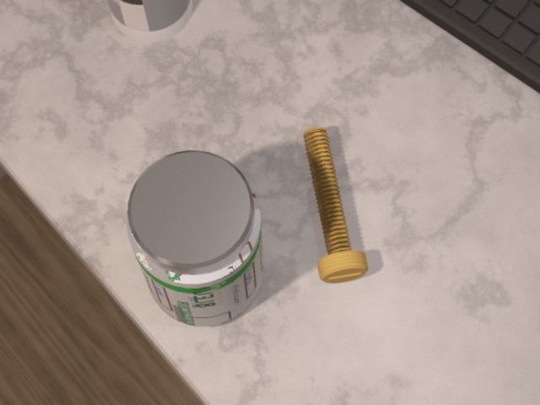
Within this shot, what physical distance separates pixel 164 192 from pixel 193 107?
157 mm

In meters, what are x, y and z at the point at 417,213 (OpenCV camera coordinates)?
(0.094, 0.007, 0.695)

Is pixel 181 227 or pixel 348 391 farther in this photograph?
pixel 348 391

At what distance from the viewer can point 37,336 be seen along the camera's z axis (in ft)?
5.141

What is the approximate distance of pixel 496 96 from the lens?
2.376ft

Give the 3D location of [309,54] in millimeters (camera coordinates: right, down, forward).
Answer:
(27, -100, 738)

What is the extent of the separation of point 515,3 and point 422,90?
0.086 metres

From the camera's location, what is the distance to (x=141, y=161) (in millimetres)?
712

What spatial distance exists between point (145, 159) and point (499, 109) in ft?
0.775

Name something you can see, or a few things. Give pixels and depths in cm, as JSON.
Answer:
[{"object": "bolt", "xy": [332, 213], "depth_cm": 67.2}]

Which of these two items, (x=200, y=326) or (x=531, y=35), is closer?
(x=200, y=326)

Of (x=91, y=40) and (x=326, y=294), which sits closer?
(x=326, y=294)

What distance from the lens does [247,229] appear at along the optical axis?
1.877 ft

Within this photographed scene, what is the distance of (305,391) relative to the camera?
0.655 metres

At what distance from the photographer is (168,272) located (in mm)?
581

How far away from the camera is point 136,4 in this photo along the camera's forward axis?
2.290 ft

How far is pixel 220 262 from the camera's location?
570 millimetres

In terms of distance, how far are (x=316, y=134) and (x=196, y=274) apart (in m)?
0.159
